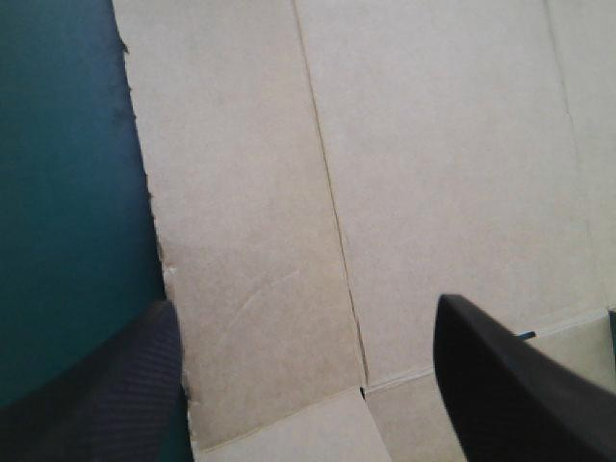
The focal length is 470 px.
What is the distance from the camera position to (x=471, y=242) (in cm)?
30.3

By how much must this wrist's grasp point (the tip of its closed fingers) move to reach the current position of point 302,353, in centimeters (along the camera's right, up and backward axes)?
(-0.2, -5.1, -14.9)

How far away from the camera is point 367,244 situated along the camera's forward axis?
0.926 feet

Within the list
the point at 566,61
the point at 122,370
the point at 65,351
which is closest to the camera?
the point at 122,370

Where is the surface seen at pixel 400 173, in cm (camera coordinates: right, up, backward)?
(5.9, 2.0, -29.0)

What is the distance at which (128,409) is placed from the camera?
0.088 metres

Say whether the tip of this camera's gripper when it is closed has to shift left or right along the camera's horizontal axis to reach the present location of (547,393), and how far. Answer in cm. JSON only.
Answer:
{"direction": "right", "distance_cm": 3.6}

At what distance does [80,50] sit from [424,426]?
287 mm

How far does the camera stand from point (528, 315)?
31.4cm

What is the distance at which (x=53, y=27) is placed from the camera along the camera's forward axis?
0.786 ft

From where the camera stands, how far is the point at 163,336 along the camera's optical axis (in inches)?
4.10

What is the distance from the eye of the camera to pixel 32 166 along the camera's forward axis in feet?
0.765

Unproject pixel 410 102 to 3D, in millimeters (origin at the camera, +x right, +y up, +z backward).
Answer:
(65, 64, -293)

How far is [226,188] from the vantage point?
0.260 meters

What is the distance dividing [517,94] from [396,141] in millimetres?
94

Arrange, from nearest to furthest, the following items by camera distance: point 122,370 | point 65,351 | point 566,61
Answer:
point 122,370
point 65,351
point 566,61

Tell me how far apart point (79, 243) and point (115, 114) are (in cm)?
6.8

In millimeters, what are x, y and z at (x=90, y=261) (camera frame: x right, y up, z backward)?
(-106, -27, -238)

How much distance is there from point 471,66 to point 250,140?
0.152 m

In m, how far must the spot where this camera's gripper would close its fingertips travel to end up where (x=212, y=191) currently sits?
0.152

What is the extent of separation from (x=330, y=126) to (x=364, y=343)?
12.9 centimetres

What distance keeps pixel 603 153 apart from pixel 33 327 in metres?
0.364

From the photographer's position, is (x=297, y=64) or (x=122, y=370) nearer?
(x=122, y=370)

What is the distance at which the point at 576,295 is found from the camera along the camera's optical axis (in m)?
0.325

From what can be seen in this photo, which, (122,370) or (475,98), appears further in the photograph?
(475,98)

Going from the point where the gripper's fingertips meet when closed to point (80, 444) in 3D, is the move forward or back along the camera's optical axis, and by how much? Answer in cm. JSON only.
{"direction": "back", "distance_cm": 5.1}
